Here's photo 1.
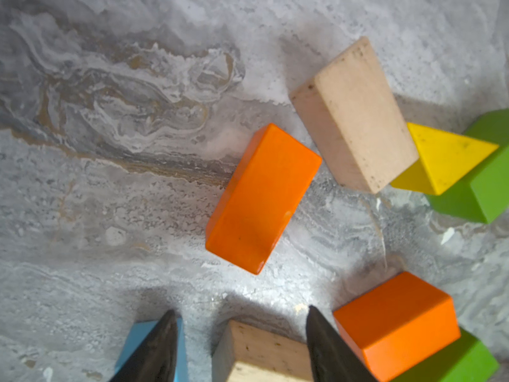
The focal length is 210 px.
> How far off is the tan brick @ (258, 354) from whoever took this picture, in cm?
11.4
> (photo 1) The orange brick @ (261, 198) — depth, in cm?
9.3
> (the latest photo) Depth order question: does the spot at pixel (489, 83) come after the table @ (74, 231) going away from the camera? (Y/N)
Y
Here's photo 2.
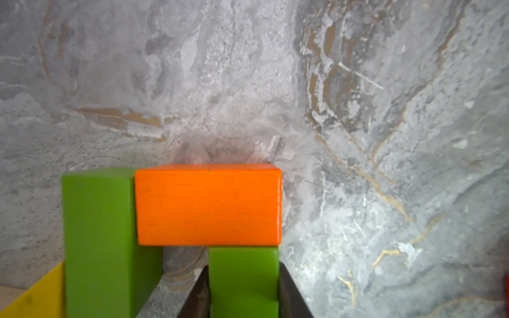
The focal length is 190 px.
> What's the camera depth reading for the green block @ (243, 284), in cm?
7.6
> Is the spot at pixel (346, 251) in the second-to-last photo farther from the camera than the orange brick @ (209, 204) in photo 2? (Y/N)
Y
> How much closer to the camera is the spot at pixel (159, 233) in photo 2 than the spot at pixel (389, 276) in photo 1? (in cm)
7.7
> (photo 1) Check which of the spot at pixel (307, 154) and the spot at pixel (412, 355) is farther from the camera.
spot at pixel (412, 355)
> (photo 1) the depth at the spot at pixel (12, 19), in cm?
8.7
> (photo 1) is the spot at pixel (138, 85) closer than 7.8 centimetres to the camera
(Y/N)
N
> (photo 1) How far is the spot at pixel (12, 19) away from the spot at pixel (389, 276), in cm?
24.0
